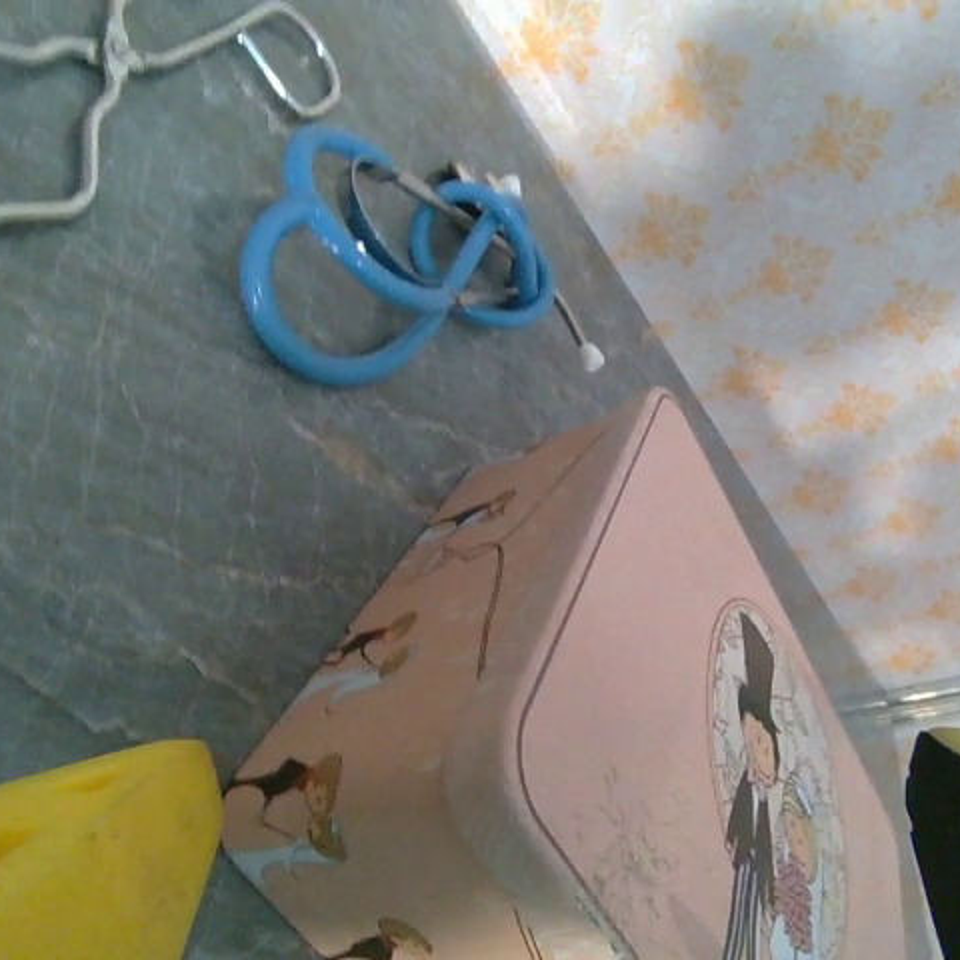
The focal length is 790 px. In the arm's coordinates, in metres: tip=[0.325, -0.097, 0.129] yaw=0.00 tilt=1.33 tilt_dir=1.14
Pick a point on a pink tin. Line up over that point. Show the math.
Pink tin: at (565, 749)
Going straight down, the gripper lands at: (29, 869)
Gap right in the image ~ 0.051 m
Gap up in the image ~ 0.022 m
Image right, in the arm's axes = (cos(yaw), sin(yaw)) = (cos(0.00), sin(0.00)) = (1.000, 0.000)
Image up, in the arm's axes = (-sin(yaw), cos(yaw)) = (0.000, 1.000)
Move = gap right * image right + gap up * image up = 0.051 * (1.000, 0.000) + 0.022 * (0.000, 1.000) = (0.051, 0.022) m
Target = tip + move = (0.325, -0.097) + (0.051, 0.022) = (0.376, -0.075) m
Distance to move = sqrt(0.051**2 + 0.022**2) = 0.056 m
Lined up already (within 0.02 m)? 0.056 >= 0.02, so no
